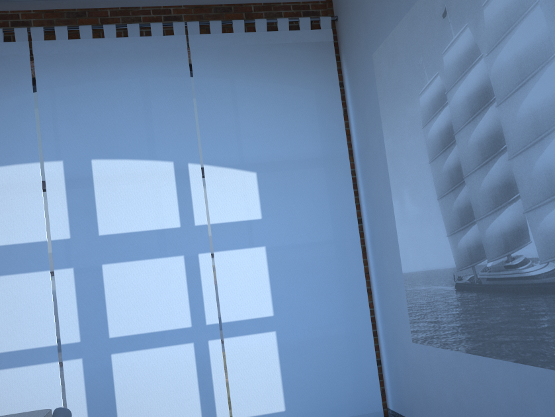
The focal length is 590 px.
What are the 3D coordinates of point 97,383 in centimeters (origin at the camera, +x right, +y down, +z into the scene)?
(-150, 145, 481)

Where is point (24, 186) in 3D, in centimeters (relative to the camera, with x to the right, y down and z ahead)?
(-213, -18, 494)

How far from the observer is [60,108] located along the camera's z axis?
5092mm

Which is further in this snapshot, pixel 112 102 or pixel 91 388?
pixel 112 102

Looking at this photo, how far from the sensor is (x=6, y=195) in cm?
491

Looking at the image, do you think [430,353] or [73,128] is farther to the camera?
[73,128]

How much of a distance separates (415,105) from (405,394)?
7.76 feet

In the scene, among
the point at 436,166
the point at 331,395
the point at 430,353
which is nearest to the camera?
the point at 436,166

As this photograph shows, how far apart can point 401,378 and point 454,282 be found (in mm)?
1427

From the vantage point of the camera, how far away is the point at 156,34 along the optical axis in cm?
534

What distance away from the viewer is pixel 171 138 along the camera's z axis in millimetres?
5225

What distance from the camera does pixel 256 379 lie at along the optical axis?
5043mm

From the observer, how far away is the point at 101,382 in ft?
15.8

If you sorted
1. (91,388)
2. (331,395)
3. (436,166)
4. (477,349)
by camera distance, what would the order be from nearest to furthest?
(477,349), (436,166), (91,388), (331,395)

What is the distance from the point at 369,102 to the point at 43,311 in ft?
10.6

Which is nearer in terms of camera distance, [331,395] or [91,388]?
[91,388]

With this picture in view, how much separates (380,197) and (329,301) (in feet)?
3.44

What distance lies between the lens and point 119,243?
501 cm

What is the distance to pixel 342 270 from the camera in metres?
5.32

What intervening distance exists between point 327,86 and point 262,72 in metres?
0.63

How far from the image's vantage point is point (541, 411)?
9.88 feet

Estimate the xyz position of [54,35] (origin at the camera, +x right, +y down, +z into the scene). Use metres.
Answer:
(-1.97, -1.53, 5.28)

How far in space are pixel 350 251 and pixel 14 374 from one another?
119 inches
